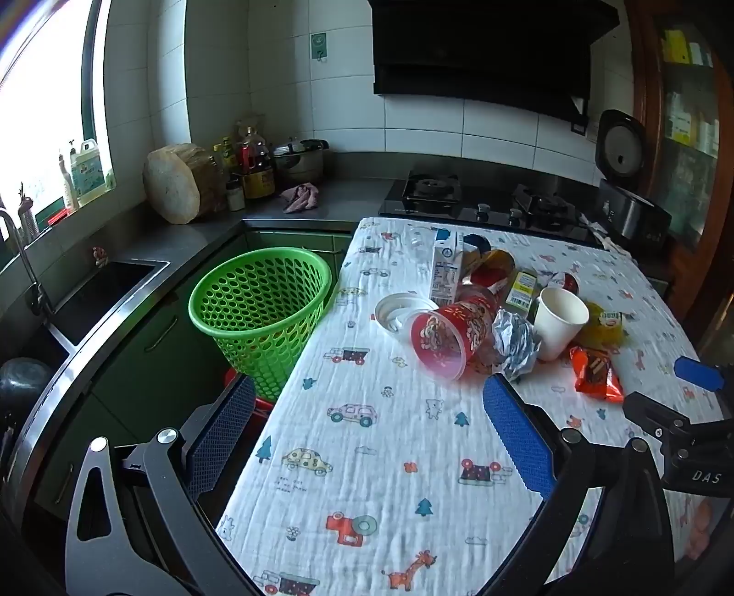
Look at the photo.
Relative to the camera, the surface at (405,521) sits at a depth of 19.2 cm.
Relative to the camera, the surface at (532,398) sits at a depth of 28.6 cm.
Relative to the camera, the surface at (443,216) sits at a depth of 77.7 cm.
